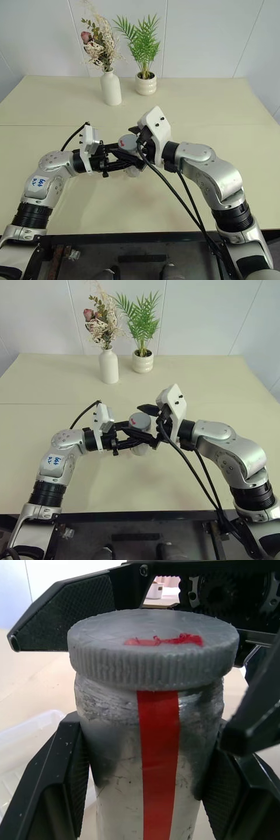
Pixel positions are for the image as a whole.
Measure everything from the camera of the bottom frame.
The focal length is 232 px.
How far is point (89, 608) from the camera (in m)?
0.089
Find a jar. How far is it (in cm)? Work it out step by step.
Position in the image: (150, 758)
Edges: (81, 724), (219, 724)
Span in the image = 219 - 81 = 138 px
Real span ≈ 4.0 cm
Depth = focal length * real span / span in the image = 232 * 4.0 / 138 = 6.7 cm
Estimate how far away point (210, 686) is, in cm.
5.9
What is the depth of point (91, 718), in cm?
6.4
